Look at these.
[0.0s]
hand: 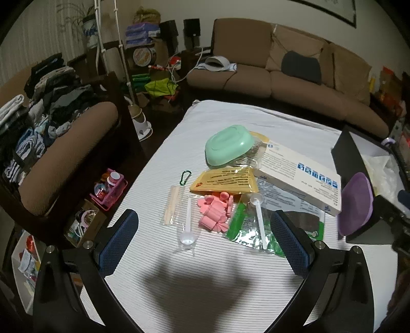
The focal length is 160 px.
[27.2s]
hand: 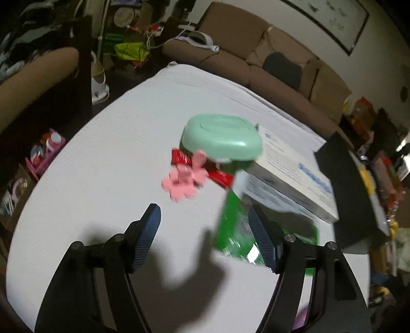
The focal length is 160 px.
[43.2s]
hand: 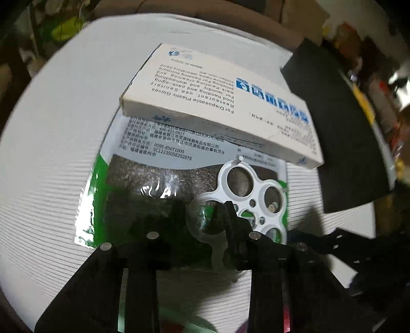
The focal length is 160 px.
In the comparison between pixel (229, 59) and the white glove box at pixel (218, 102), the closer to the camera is the white glove box at pixel (218, 102).
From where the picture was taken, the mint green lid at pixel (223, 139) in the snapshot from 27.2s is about 215 mm away.
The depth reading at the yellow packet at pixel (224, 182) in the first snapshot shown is 312 mm.
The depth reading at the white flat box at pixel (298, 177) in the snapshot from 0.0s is 320 mm.
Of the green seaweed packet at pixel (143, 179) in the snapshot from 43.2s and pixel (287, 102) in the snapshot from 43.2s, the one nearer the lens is the green seaweed packet at pixel (143, 179) in the snapshot from 43.2s.
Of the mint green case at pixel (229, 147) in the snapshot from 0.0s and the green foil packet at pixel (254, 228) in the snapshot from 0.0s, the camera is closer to the green foil packet.
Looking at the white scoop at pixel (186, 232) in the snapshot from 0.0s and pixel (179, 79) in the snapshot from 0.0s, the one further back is pixel (179, 79) in the snapshot from 0.0s.
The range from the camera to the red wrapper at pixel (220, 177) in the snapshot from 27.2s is 230 mm.
